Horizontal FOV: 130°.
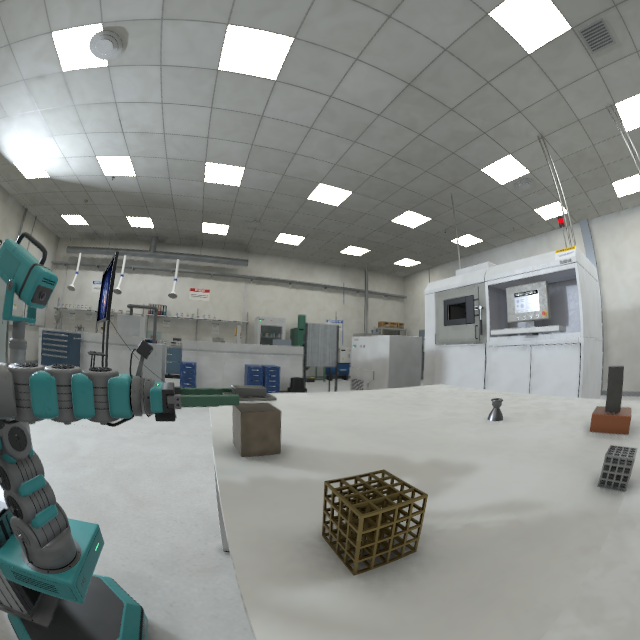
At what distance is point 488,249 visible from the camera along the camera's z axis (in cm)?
684.1

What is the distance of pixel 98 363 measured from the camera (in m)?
4.106

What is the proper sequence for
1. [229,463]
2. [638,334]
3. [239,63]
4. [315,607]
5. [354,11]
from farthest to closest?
[638,334] > [239,63] > [354,11] > [229,463] > [315,607]

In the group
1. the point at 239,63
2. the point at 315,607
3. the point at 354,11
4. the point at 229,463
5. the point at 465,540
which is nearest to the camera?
the point at 315,607

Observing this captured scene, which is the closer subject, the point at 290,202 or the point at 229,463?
the point at 229,463

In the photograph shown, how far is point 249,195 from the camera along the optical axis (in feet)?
16.253

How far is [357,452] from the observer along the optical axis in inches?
19.58

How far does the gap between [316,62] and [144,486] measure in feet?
12.949

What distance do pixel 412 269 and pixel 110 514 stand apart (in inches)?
393.20

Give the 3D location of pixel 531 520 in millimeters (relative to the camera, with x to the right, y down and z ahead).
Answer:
(242, 230, 200)

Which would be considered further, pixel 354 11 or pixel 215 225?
pixel 215 225

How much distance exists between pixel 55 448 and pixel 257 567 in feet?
8.565

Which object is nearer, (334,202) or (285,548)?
(285,548)

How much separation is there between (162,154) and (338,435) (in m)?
4.711

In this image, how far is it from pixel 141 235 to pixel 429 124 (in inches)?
290.88

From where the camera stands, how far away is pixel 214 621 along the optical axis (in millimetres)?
518

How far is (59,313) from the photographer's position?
5.395 meters

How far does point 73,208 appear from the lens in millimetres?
4438

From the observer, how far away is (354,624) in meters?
0.114

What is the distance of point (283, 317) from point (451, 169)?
6.239 m

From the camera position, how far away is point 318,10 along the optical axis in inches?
54.78

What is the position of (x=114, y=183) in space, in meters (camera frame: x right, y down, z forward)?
(-3.885, -2.581, 3.915)

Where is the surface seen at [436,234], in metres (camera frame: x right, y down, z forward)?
(2.866, -2.104, 6.340)
